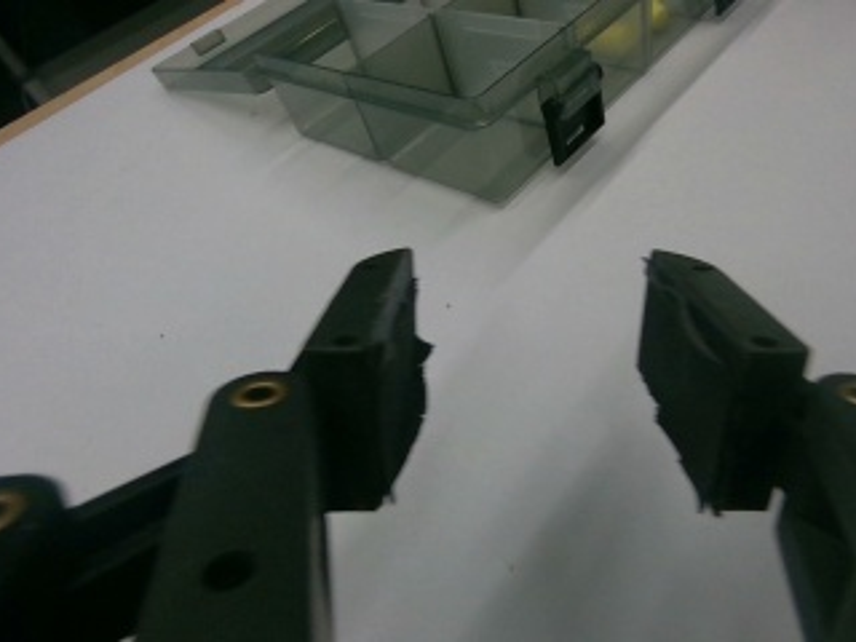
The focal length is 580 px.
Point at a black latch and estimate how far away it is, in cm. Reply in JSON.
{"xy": [568, 86], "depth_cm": 18.8}
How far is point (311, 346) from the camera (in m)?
0.08
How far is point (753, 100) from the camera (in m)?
0.21
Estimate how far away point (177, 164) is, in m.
0.28
